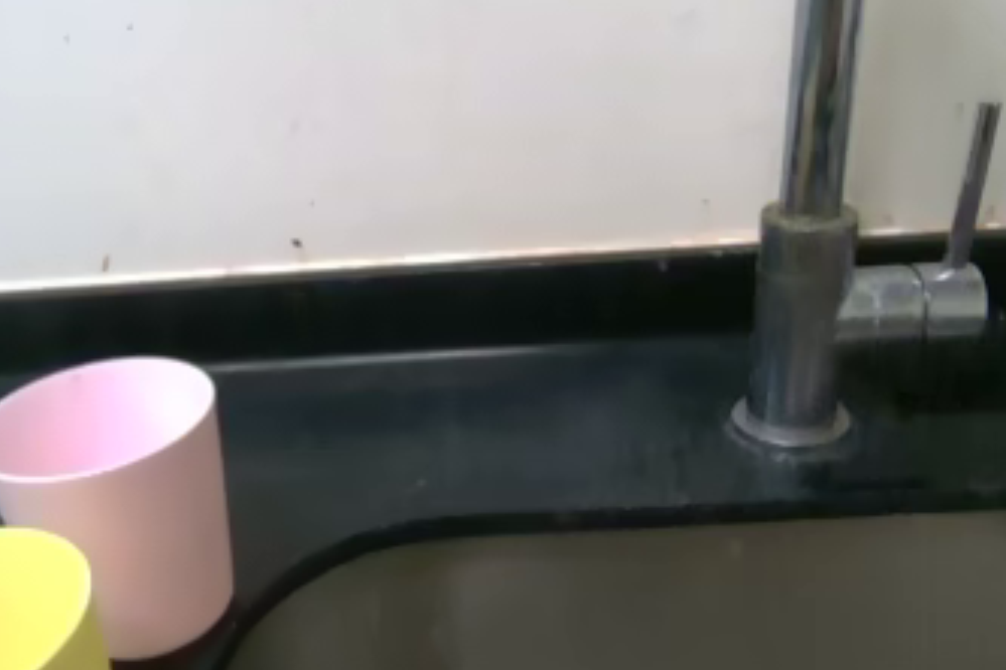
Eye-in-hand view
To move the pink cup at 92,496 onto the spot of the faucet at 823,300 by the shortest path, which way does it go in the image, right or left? right
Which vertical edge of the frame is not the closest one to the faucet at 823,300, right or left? left
